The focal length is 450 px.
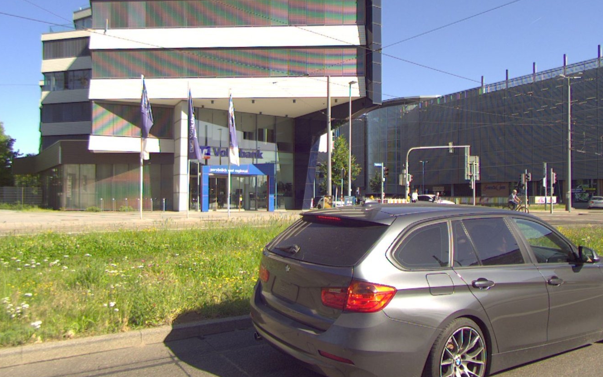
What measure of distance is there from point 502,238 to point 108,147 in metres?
34.7

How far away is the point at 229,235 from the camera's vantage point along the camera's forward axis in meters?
11.6

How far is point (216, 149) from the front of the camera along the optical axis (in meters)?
37.5

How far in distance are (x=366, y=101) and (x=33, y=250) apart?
27.4 meters

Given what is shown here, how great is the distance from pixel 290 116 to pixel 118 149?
1547cm

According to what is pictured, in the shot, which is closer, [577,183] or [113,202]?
[113,202]

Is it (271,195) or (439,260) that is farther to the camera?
(271,195)

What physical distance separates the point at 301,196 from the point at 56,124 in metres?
32.1

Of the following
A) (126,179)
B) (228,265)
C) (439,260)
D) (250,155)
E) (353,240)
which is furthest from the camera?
(250,155)

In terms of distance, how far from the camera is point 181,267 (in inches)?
287

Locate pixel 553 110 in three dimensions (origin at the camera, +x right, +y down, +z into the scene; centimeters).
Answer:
(4400, -1308, 7975)

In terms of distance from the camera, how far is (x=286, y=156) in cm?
4211

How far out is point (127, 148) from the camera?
35198 millimetres

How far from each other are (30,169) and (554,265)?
2215 inches

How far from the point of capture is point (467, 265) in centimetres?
386

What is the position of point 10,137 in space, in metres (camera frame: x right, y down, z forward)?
(-47.94, -8.05, 72.14)

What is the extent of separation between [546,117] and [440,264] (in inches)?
3463

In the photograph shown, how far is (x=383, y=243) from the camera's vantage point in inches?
131

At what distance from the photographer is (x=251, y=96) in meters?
33.7

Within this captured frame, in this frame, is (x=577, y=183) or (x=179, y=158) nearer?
(x=179, y=158)

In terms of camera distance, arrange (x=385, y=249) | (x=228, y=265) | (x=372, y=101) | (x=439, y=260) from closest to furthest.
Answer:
(x=385, y=249) → (x=439, y=260) → (x=228, y=265) → (x=372, y=101)

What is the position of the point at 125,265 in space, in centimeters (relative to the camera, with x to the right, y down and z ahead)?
(-285, 119, 712)

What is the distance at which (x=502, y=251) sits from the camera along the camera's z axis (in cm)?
382
